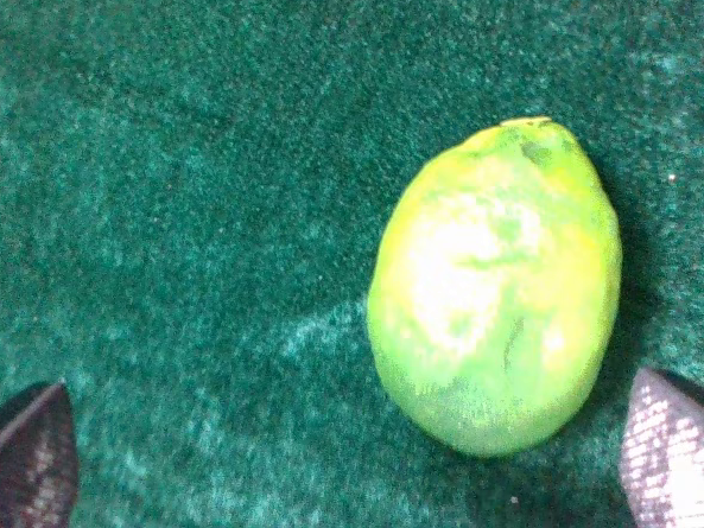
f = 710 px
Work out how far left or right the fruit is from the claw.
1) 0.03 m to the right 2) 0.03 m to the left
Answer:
1
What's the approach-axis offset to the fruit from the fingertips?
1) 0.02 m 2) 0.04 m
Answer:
2
